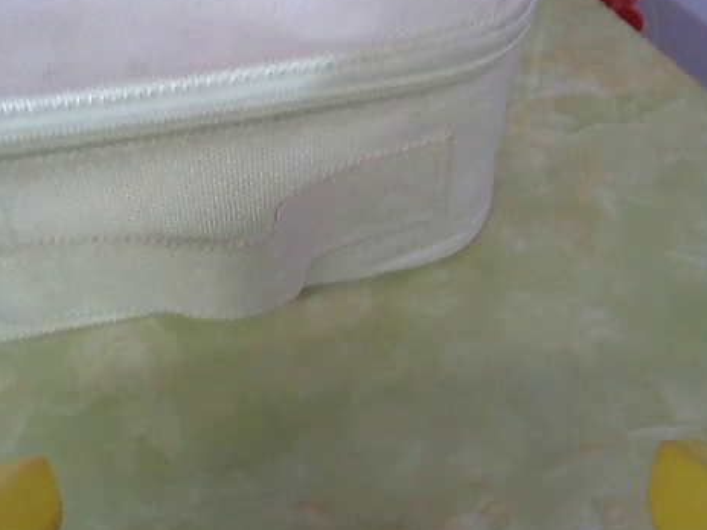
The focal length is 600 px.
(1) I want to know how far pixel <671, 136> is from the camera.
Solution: Around 26.9 cm
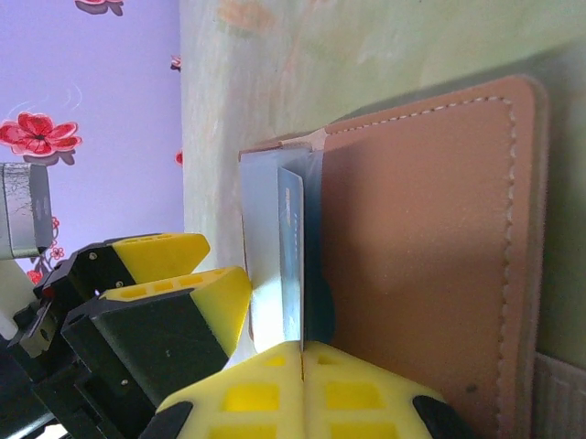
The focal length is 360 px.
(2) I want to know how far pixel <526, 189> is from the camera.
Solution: Around 5.2 cm
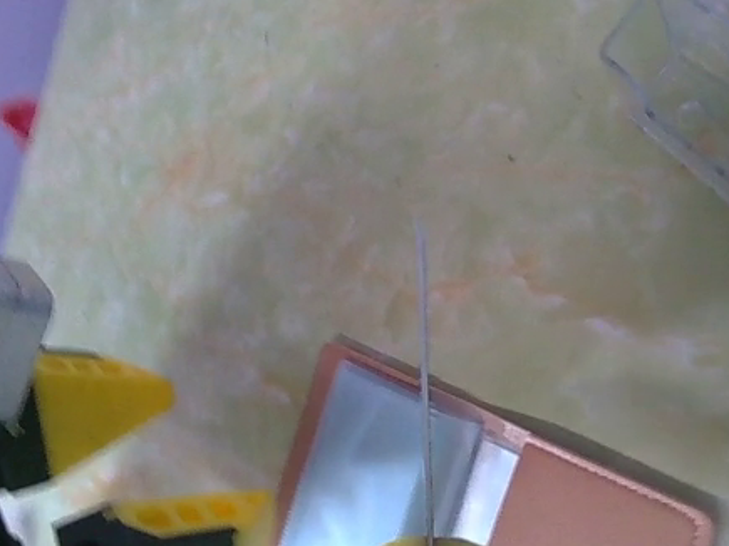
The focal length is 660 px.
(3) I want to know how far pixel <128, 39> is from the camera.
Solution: Around 47.8 cm
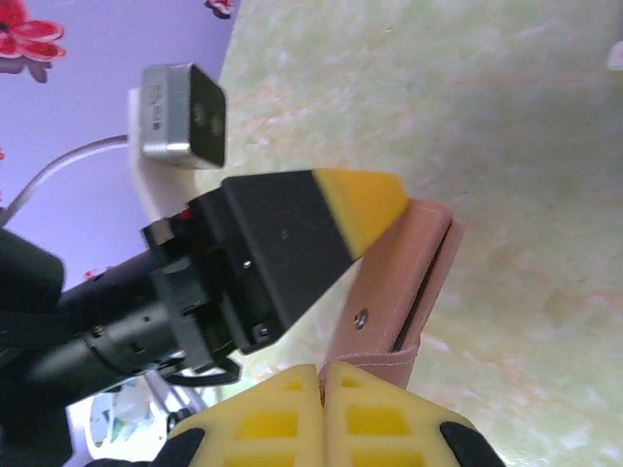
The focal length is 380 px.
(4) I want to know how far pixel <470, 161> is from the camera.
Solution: Around 24.9 cm
